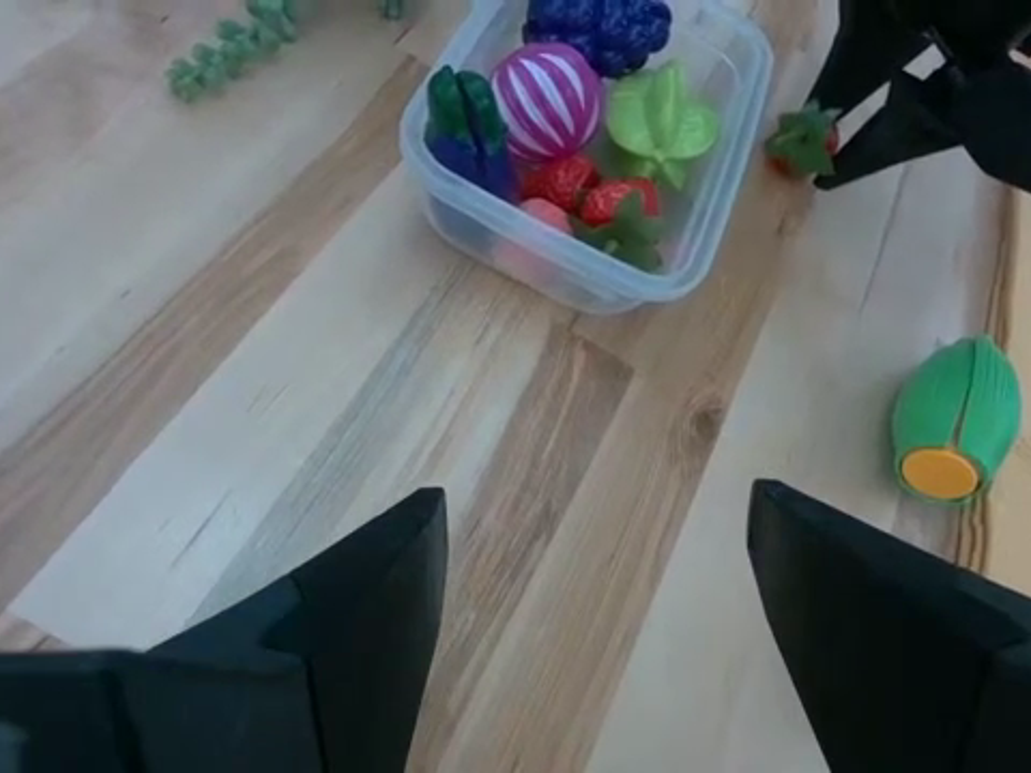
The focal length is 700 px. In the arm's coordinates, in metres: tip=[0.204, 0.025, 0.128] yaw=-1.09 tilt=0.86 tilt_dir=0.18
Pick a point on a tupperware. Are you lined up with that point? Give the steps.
Tupperware: pixel (578, 129)
Spot straight below the gripper: (428, 630)
Error right in the image ≈ 0.041 m
Error up in the image ≈ 0.191 m
Image right, in the arm's axes = (cos(yaw), sin(yaw)) = (cos(-1.09), sin(-1.09)) = (0.462, -0.887)
Image up, in the arm's axes = (-sin(yaw), cos(yaw)) = (0.887, 0.462)
Move = error right × image right + error up × image up = 0.041 × (0.462, -0.887) + 0.191 × (0.887, 0.462) = (0.188, 0.052) m
Goal = tip + move = (0.204, 0.025) + (0.188, 0.052) = (0.392, 0.077) m
Length of the move = √(0.188² + 0.052²) = 0.195 m
Lined up (within 0.02 m)? 0.195 ≥ 0.02, so no
